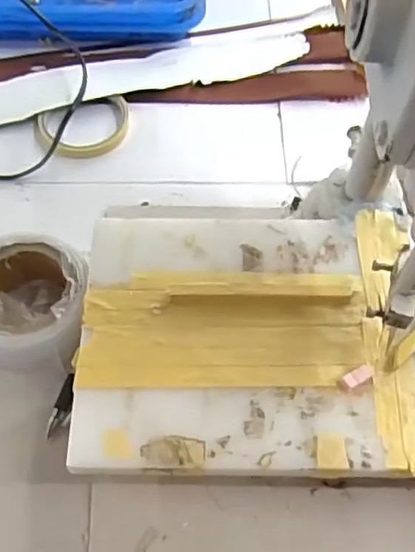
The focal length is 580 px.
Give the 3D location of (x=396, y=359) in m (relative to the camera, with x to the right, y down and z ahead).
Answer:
(0.128, 0.058, 0.392)

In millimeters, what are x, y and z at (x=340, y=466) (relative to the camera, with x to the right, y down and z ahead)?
(86, 123, 361)

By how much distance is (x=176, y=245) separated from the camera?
0.453 m

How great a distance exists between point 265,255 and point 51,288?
0.582 ft

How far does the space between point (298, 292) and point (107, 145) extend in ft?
0.860

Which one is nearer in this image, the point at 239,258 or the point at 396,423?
the point at 396,423

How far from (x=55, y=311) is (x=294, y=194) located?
0.824ft

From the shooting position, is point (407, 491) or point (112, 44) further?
point (112, 44)

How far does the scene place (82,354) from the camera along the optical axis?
402 mm

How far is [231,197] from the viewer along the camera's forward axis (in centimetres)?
55.9

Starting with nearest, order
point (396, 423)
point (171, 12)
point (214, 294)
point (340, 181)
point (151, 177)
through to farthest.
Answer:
point (396, 423)
point (214, 294)
point (340, 181)
point (151, 177)
point (171, 12)

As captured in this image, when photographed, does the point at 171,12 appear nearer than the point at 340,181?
No

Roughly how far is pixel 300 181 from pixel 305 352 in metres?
0.214

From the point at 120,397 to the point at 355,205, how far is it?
0.239 meters

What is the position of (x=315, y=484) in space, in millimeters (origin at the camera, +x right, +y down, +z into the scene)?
(80, 154, 414)

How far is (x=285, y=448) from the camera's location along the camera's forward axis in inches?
14.44

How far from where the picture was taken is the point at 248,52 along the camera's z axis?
2.098 ft

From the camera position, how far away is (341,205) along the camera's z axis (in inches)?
18.75

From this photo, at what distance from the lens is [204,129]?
59.7 centimetres

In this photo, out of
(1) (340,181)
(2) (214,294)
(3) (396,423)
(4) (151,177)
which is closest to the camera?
(3) (396,423)

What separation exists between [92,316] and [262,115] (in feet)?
0.983

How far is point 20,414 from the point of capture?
0.434m

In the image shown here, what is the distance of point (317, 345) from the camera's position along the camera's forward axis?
0.407 metres
